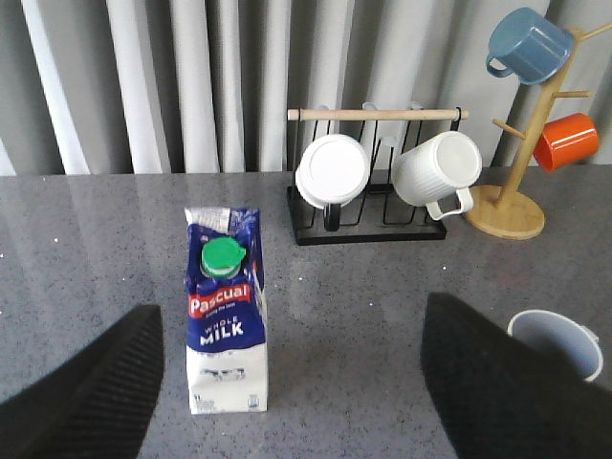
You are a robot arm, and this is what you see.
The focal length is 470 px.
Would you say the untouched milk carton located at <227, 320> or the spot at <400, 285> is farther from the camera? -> The spot at <400, 285>.
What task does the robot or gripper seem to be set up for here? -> Possibly picking up or pouring a drink
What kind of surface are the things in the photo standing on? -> They are on a dark grey, speckled surface like a countertop or table.
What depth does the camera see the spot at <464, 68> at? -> Approximately 74.3 cm.
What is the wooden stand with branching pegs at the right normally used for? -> It is used for hanging and storing mugs.
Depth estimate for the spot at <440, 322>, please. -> Approximately 10.3 cm.
